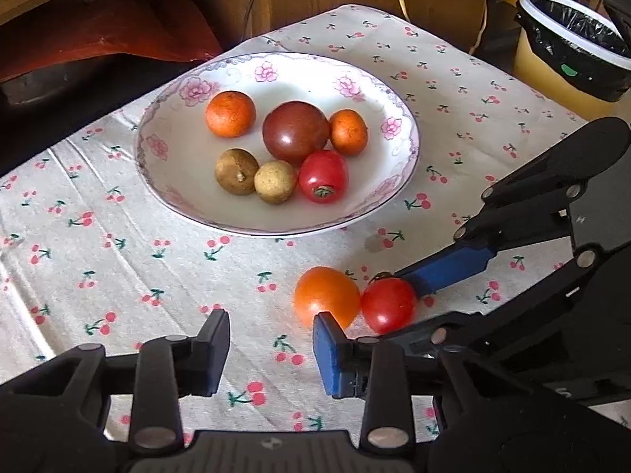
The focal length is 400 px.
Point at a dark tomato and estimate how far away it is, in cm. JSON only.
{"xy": [296, 131], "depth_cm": 23.0}
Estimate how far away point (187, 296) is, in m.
0.21
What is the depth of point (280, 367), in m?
0.18
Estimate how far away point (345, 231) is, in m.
0.23
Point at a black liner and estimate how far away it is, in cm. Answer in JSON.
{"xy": [572, 56], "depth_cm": 42.5}
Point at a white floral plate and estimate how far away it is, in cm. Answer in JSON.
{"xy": [396, 178], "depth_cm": 21.5}
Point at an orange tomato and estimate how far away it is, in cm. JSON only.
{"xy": [324, 295], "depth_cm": 18.0}
